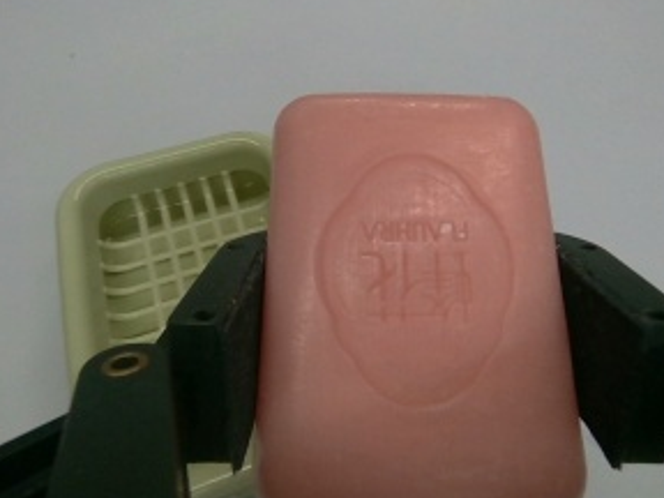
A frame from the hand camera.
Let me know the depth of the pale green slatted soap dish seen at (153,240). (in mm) 187 millimeters.
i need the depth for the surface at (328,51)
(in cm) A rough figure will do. 26 centimeters.
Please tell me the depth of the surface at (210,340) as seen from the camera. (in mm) 68 millimeters.
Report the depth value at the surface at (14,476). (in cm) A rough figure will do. 6 centimeters.
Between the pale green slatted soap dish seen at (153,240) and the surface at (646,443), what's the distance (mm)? 164 millimeters.
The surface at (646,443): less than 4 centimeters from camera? No.
